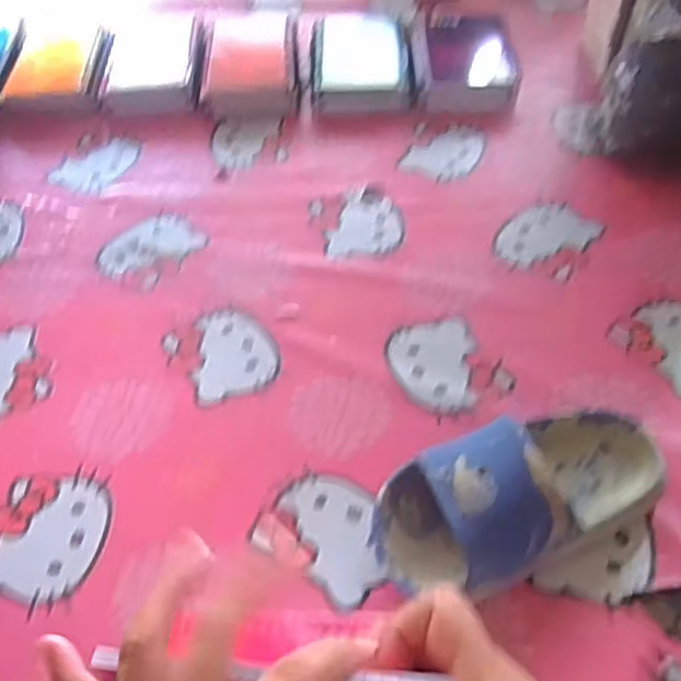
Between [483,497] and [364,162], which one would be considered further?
[364,162]

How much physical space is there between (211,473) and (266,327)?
0.12m

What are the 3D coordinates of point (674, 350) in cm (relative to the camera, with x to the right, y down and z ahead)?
(22.9, 0.6, 54.5)

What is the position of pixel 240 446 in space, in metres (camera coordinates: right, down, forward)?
(-0.065, 0.068, 0.506)

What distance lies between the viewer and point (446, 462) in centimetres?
44.5

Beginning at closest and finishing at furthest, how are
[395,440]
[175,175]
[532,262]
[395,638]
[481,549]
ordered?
[395,638] < [481,549] < [395,440] < [532,262] < [175,175]

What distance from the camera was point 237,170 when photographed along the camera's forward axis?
691 mm

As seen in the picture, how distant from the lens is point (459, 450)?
448 millimetres

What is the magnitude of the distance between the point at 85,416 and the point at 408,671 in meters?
0.32

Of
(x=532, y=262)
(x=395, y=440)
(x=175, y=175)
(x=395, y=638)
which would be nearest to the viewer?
(x=395, y=638)

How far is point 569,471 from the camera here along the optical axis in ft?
1.57

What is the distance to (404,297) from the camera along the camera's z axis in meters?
0.59

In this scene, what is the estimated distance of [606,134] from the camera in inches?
26.34

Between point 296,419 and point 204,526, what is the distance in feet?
0.30

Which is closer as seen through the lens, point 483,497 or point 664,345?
point 483,497

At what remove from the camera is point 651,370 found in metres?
0.54

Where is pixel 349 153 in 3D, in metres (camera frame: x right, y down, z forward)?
(0.008, -0.171, 0.701)

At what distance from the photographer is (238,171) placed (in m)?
0.69

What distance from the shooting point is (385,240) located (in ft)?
2.05

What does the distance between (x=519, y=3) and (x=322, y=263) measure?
1.530 feet

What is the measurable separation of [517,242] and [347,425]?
0.711 ft

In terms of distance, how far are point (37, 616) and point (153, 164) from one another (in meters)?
0.41
